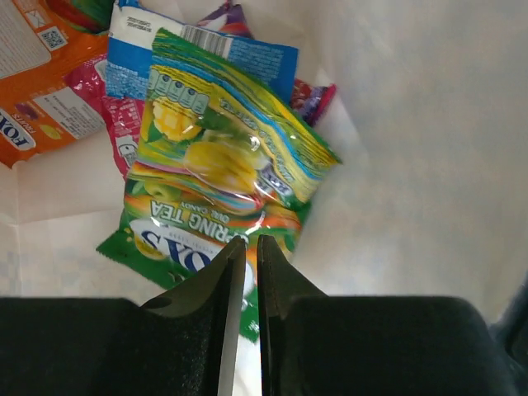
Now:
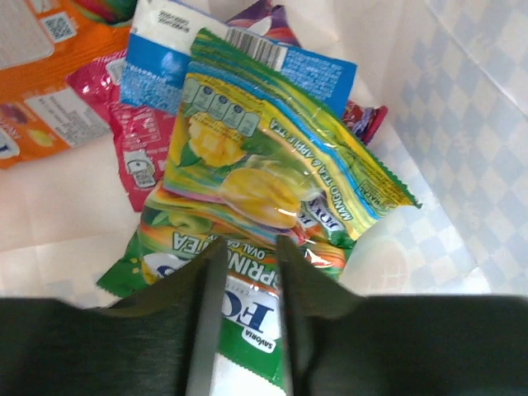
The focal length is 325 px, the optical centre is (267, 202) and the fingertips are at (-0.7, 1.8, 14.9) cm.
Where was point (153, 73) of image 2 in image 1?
[127, 67]
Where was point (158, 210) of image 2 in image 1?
[135, 181]
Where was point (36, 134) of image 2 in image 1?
[47, 128]
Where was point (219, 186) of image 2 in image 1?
[182, 158]
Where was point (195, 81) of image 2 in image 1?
[155, 71]
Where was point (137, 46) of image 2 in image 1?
[114, 47]
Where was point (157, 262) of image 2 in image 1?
[140, 228]
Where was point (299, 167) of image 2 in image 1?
[249, 139]
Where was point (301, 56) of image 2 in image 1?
[245, 44]
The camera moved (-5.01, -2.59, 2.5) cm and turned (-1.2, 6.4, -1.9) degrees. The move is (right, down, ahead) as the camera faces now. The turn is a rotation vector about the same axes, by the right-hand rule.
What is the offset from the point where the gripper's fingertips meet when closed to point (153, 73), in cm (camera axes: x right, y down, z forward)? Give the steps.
Match in image 1: (127, 67)
Lens distortion: small
Without the rotation = (127, 67) rotated by (1.2, -6.4, 1.9) degrees = (85, 45)
Parallax in x = 85 − 153 = -68 px
Pixels from centre = 85 − 267 = -182 px
Depth = (focal length × move right − pixels from centre × move ahead) / parallax = (325 × (-5.01) − (-182) × 2.5) / (-68) = (-1628.25 − (-455)) / (-68) = -1173.25 / (-68) = 17.3 cm
Right of the camera = (x − centre x) × depth / focal length = (153 − 267) × 17.3 / 325 = -6.1 cm
Down from the camera = (y − centre y) × depth / focal length = (73 − 202) × 17.3 / 325 = -6.9 cm
Offset = (right, down, depth) − fingertips = (-6.1, -6.9, 17.3) − (-0.7, 1.8, 14.9) = (-5.4, -8.7, 2.4) cm
Is that point where the fingertips would close? no
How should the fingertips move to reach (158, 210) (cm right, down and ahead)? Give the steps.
Match in image 1: (135, 181)
Lens distortion: small
Without the rotation = (135, 181) rotated by (1.2, -6.4, 1.9) degrees = (91, 168)
Parallax in x = 91 − 158 = -67 px
Pixels from centre = 91 − 267 = -176 px
Depth = (focal length × move right − pixels from centre × move ahead) / parallax = (325 × (-5.01) − (-176) × 2.5) / (-67) = (-1628.25 − (-440)) / (-67) = -1188.25 / (-67) = 17.7 cm
Right of the camera = (x − centre x) × depth / focal length = (158 − 267) × 17.7 / 325 = -5.9 cm
Down from the camera = (y − centre y) × depth / focal length = (210 − 202) × 17.7 / 325 = 0.4 cm
Offset = (right, down, depth) − fingertips = (-5.9, 0.4, 17.7) − (-0.7, 1.8, 14.9) = (-5.2, -1.4, 2.8) cm
Is that point where the fingertips would close? no
